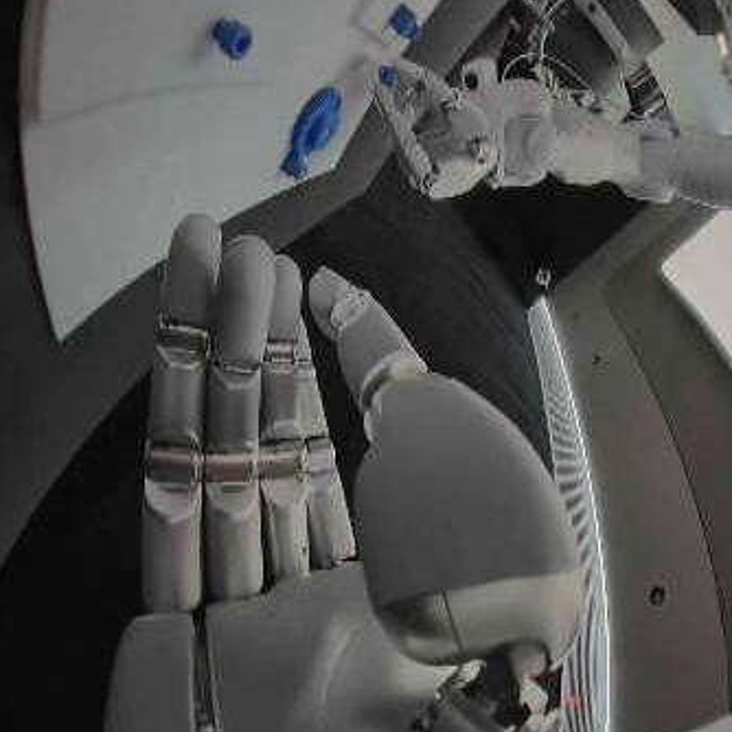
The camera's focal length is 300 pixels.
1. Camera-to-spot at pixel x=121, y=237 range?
12.8 centimeters.
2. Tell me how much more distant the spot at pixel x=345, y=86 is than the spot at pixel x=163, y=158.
12.3 centimeters.
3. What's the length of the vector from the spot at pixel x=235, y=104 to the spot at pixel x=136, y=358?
20.2 centimeters.
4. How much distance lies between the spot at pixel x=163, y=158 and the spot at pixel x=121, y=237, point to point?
4.3 centimeters.
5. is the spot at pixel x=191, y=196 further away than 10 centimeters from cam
Yes.
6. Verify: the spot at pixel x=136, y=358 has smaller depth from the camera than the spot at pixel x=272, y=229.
Yes.
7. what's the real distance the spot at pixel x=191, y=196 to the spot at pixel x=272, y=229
23.3 centimeters.
